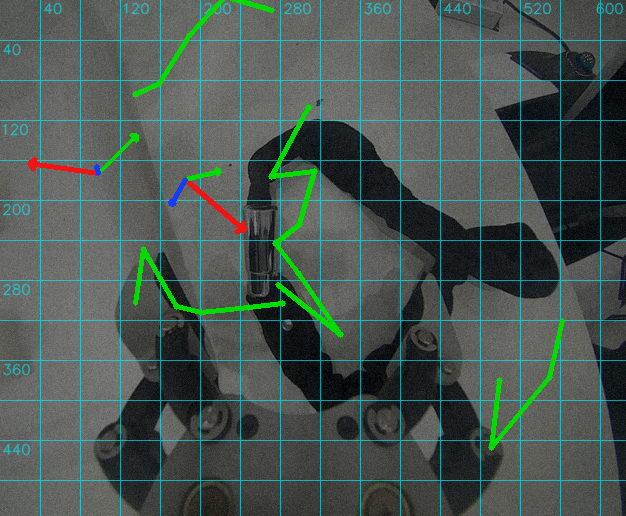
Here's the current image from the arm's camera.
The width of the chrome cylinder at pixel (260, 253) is 0.017 m.
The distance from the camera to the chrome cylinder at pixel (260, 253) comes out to 0.123 m.
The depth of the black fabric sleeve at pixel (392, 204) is 0.140 m.
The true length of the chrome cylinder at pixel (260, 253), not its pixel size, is 0.050 m.
